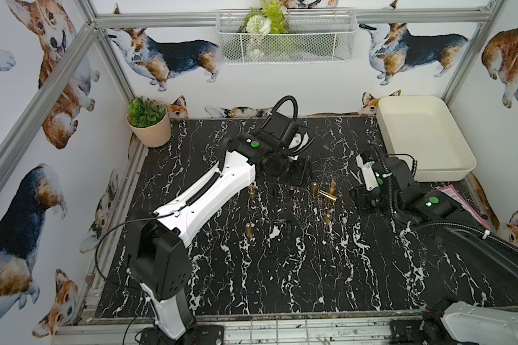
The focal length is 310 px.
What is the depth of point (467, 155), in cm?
103.8
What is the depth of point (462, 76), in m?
1.11
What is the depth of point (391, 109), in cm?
121.1
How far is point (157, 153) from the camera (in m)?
1.14
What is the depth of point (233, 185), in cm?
54.1
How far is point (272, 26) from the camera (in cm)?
84.0
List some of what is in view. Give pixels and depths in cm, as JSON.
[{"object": "potted green plant", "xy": [149, 119], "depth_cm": 105.1}, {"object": "fern and white flower", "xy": [266, 23], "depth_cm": 82.9}, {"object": "white wire basket", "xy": [255, 35], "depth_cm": 85.9}]
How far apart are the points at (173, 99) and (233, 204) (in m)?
0.49
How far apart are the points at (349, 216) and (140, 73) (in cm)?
86.2
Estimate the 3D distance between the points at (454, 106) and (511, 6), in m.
0.38
